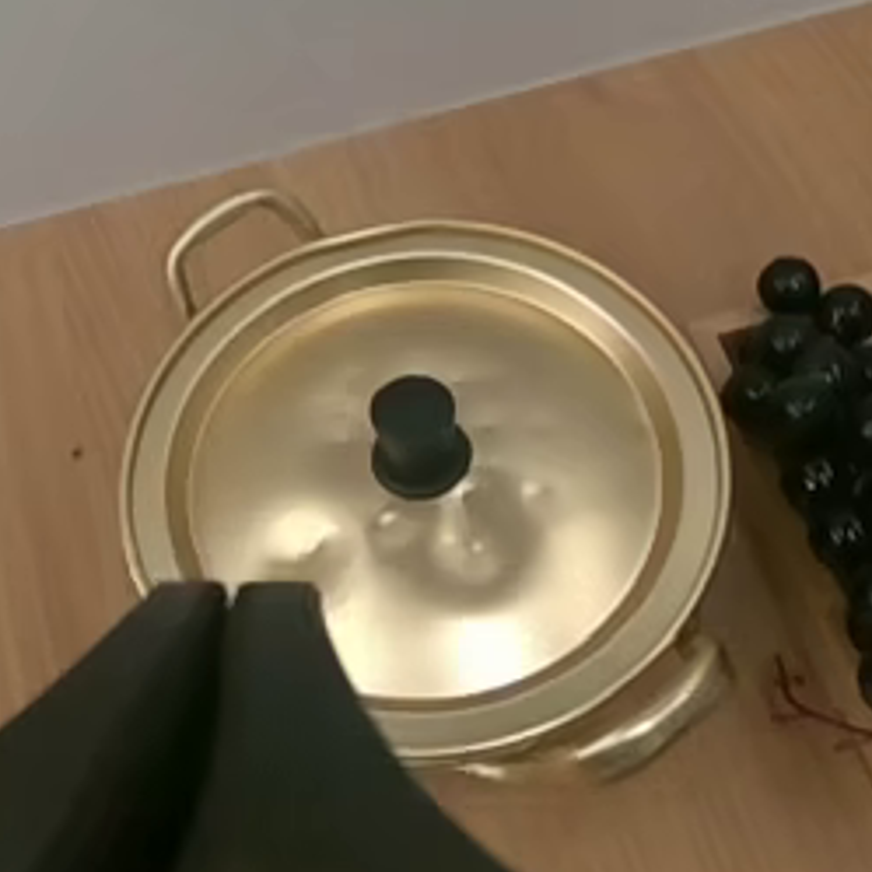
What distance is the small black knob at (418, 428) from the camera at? Roughly 35 cm
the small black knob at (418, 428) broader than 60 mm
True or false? False
